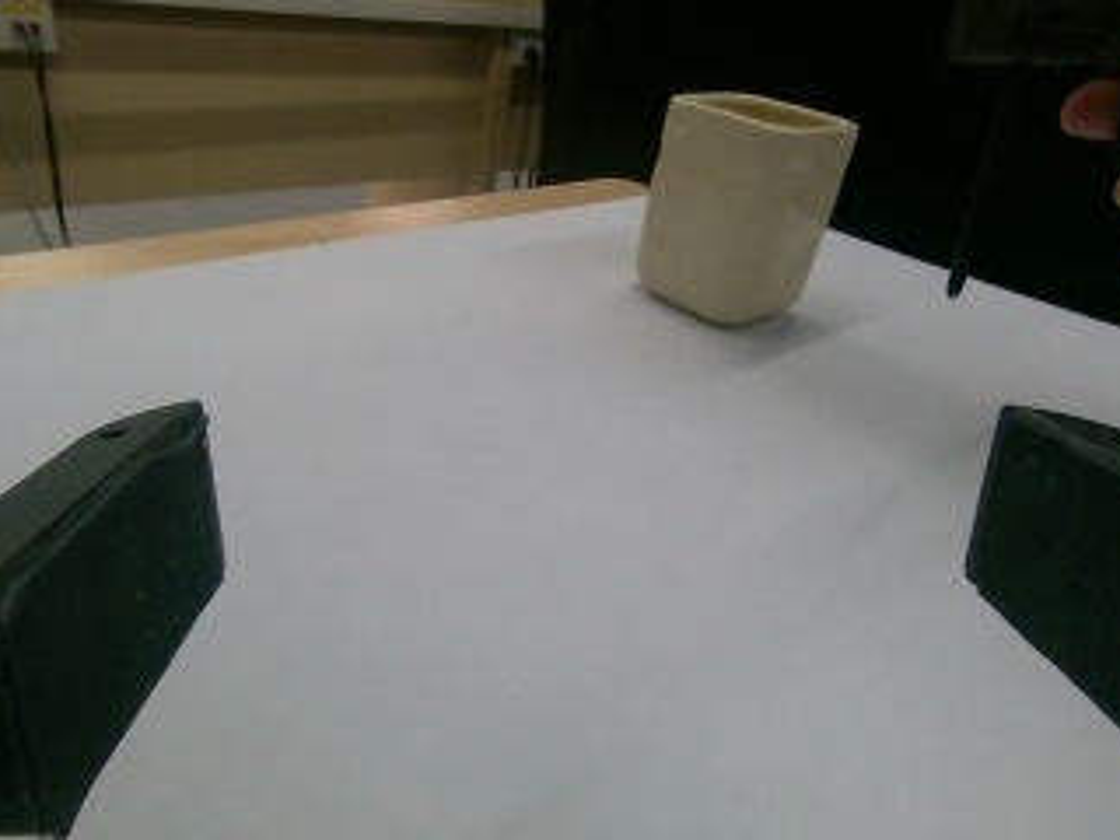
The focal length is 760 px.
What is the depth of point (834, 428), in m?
0.342
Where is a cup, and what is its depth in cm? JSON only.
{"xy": [754, 148], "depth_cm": 37.0}
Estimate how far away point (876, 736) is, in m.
0.203
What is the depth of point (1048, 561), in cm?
8.2
